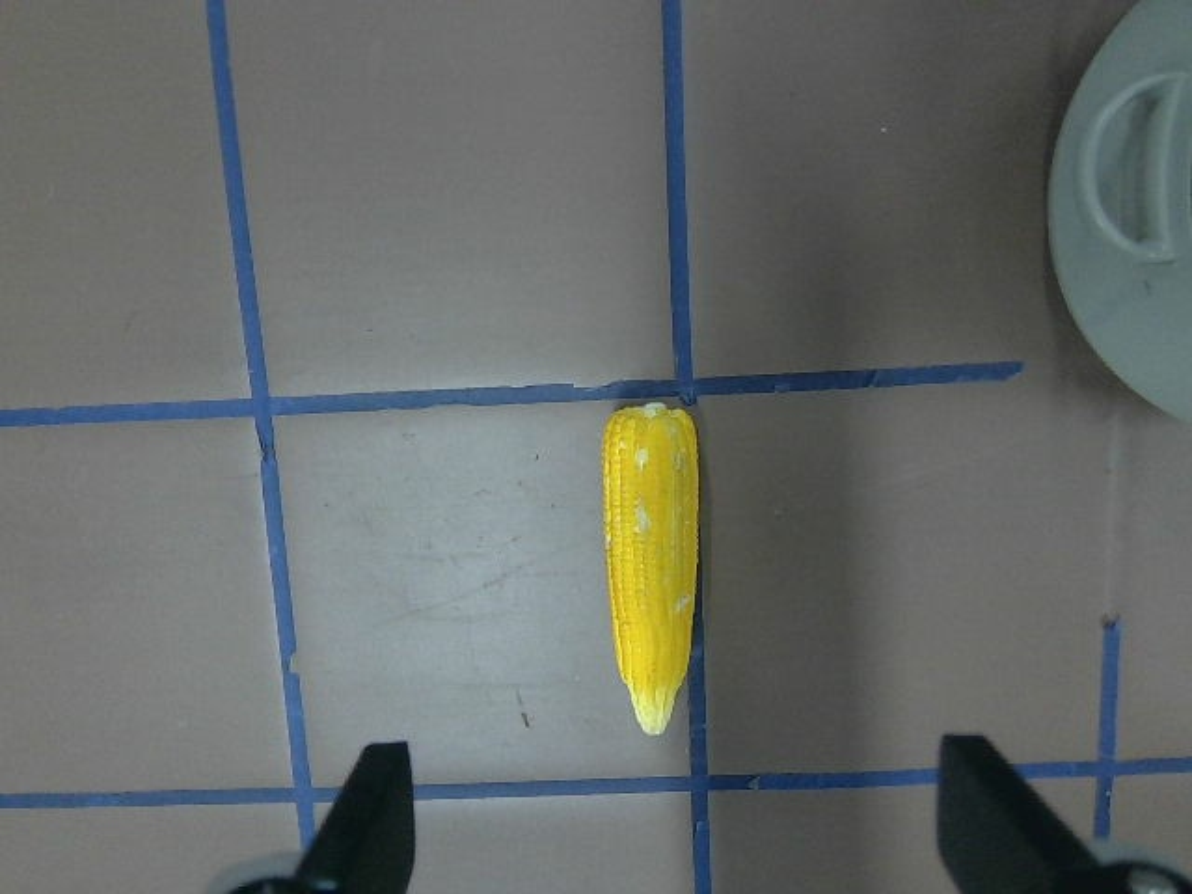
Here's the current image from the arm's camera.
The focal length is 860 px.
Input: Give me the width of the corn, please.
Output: 4.7 cm
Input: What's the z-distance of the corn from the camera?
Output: 43.1 cm
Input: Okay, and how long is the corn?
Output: 17.9 cm
